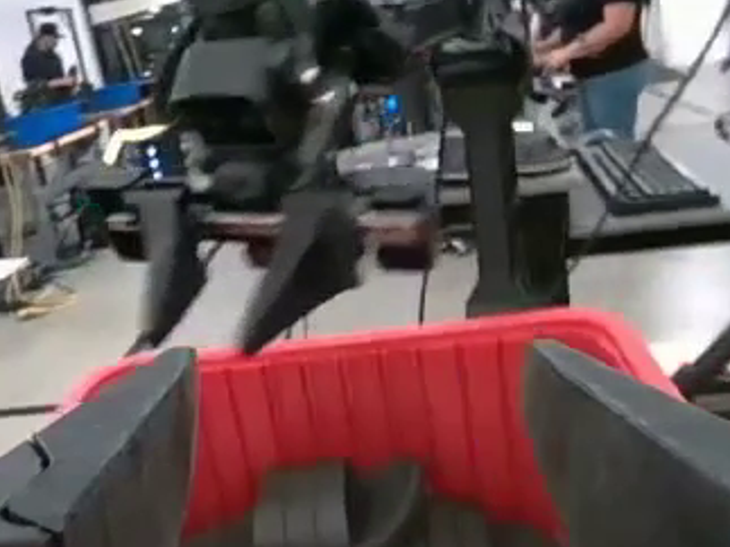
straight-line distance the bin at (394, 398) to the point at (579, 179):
28.5 inches
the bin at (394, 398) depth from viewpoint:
23.9 inches
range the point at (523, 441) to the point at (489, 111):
11.8 inches
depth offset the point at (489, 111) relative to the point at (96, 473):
24.8 inches
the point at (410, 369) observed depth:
23.6 inches
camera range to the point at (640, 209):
47.3 inches
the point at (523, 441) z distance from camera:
24.3 inches
